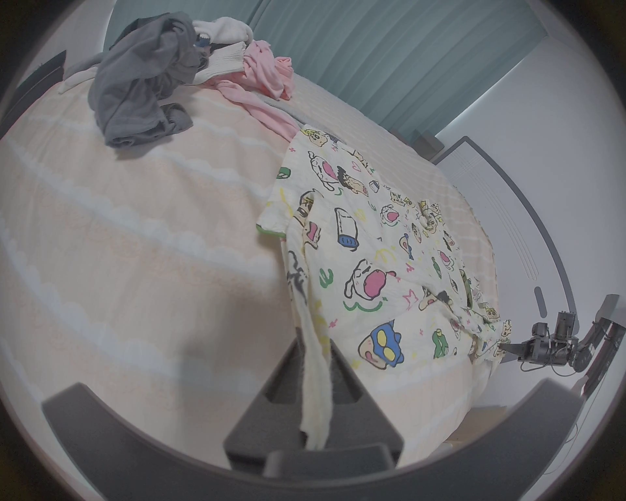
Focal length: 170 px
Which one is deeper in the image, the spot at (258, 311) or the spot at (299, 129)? spot at (299, 129)
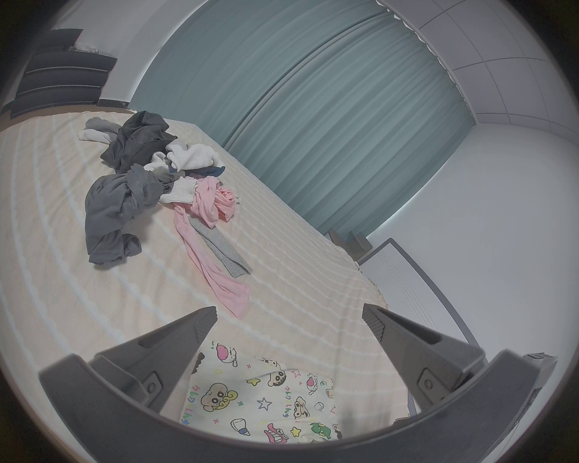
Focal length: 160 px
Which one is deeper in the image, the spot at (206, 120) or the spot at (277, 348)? spot at (206, 120)
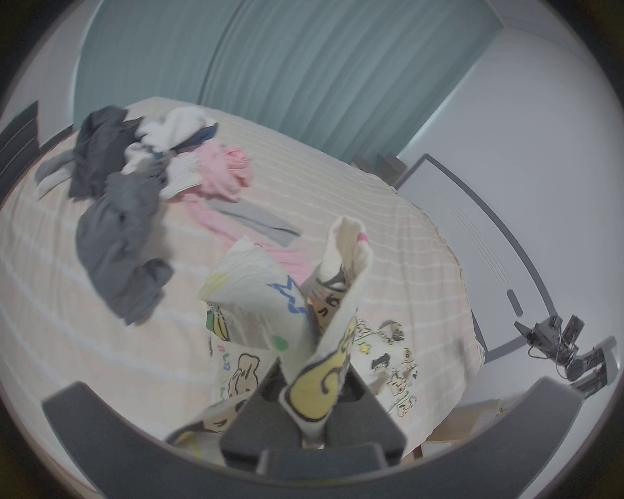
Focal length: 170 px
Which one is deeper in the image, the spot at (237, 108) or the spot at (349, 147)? spot at (349, 147)
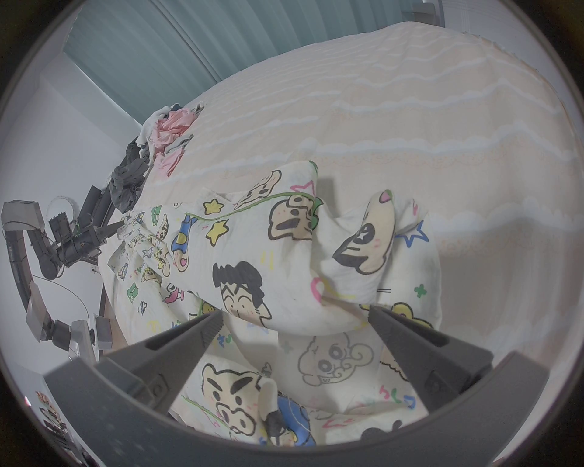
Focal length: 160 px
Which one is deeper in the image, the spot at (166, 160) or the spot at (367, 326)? spot at (166, 160)
